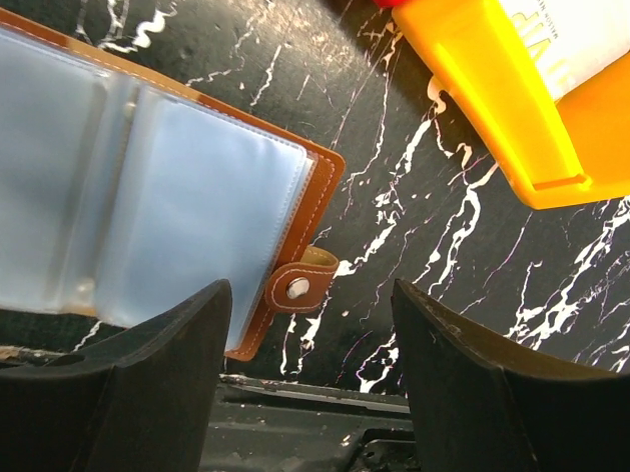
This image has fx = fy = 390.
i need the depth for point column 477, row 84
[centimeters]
14.0 centimeters
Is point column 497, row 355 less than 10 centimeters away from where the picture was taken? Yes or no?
yes
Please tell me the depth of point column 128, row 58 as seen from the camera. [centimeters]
13.4 centimeters
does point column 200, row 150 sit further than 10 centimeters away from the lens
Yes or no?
yes
